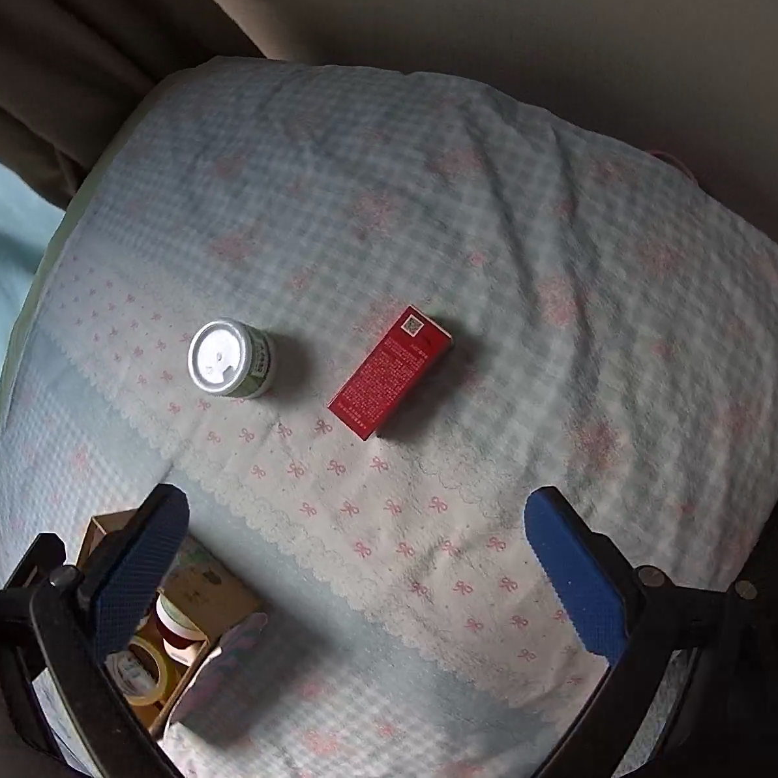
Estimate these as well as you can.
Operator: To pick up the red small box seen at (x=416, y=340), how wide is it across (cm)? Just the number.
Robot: 4.0
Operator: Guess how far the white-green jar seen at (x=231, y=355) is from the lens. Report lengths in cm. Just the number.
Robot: 32.7
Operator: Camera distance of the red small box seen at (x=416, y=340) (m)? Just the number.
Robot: 0.292
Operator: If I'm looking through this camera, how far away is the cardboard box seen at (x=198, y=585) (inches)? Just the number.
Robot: 12.3
